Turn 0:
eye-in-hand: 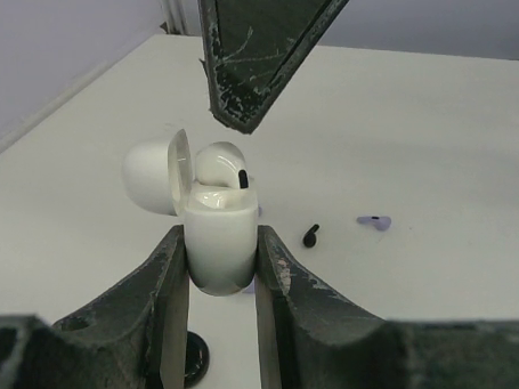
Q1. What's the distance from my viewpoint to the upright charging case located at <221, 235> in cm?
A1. 11.4 cm

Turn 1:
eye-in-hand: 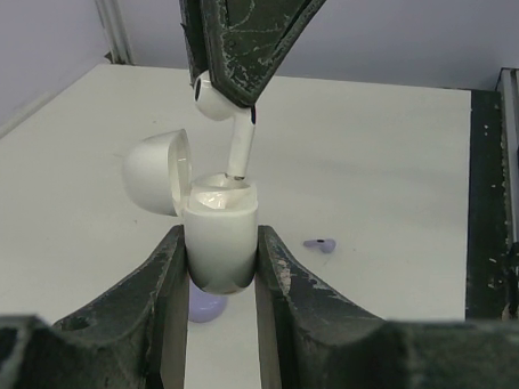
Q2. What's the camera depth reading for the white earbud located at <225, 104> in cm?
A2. 12.3 cm

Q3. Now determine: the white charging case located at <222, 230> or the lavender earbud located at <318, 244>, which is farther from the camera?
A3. the lavender earbud

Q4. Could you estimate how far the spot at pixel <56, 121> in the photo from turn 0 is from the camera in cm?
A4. 70.0 cm

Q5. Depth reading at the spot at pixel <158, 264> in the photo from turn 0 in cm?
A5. 10.7 cm

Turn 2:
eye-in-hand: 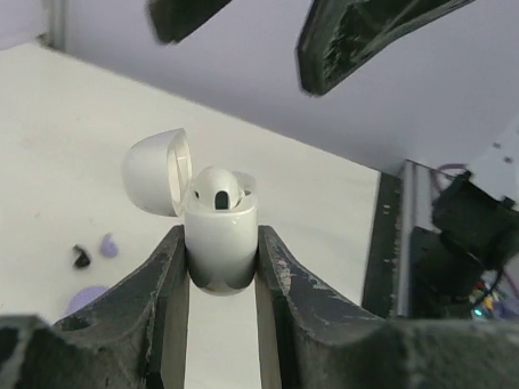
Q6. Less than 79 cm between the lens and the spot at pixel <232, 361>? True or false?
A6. true

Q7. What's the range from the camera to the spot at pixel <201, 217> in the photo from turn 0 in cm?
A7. 11.4 cm

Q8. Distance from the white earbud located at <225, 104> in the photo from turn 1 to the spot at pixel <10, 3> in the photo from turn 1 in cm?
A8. 74.3 cm

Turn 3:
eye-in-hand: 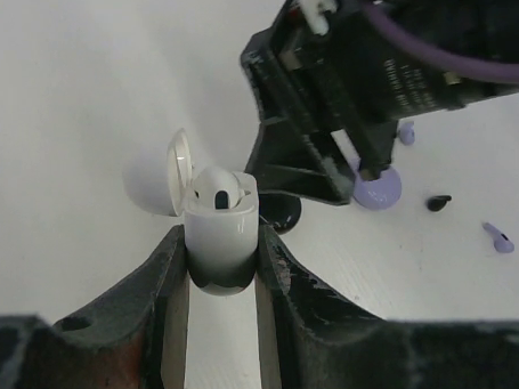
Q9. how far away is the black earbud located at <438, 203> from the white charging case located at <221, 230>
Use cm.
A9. 35.6 cm

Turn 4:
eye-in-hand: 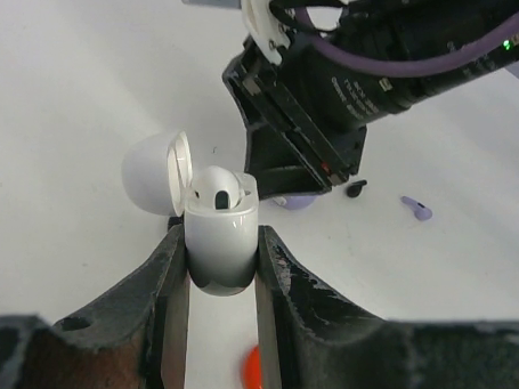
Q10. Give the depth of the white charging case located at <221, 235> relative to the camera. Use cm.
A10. 11.4 cm

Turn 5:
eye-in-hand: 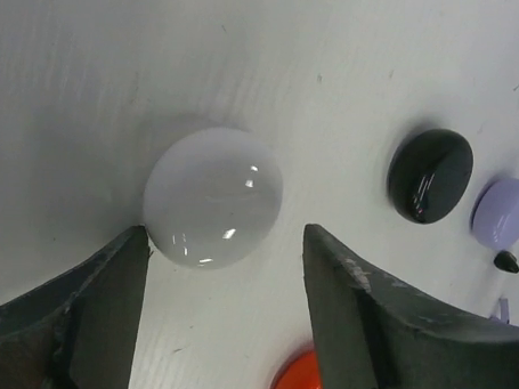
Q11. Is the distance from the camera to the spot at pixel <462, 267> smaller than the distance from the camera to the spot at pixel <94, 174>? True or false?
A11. false

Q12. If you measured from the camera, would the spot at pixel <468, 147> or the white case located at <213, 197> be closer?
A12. the white case located at <213, 197>

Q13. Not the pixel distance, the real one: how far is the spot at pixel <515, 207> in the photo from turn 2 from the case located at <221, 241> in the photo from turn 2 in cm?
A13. 41.2 cm

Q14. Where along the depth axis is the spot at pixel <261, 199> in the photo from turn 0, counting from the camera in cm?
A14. 51.1 cm

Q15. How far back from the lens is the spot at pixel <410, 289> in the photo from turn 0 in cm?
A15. 40.5 cm

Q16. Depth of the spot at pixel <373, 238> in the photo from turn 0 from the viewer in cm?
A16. 45.2 cm

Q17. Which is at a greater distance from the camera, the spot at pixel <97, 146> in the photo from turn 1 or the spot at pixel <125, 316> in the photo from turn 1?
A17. the spot at pixel <97, 146> in the photo from turn 1

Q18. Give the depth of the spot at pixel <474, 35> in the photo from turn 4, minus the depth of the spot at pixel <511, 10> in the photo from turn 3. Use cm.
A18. 3.0 cm

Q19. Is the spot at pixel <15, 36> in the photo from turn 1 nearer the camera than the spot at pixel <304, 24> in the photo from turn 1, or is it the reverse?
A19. the spot at pixel <304, 24> in the photo from turn 1

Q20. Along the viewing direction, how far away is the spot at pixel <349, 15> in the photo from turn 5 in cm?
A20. 16.9 cm

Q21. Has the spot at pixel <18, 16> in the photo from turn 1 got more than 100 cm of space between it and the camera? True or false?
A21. false

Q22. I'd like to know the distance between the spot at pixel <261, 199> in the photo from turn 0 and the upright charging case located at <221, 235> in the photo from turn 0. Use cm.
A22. 39.8 cm

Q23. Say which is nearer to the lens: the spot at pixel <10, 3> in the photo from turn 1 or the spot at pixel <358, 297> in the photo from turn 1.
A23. the spot at pixel <358, 297> in the photo from turn 1

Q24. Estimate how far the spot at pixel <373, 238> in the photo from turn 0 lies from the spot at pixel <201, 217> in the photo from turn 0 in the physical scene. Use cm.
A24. 36.3 cm

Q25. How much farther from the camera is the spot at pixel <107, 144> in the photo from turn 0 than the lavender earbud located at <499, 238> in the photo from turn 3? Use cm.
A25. 20.2 cm

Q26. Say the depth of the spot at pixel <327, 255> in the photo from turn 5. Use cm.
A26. 11.7 cm

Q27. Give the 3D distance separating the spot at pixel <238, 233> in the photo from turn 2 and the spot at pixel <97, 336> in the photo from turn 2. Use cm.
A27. 5.5 cm

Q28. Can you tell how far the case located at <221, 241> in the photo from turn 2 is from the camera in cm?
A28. 11.4 cm

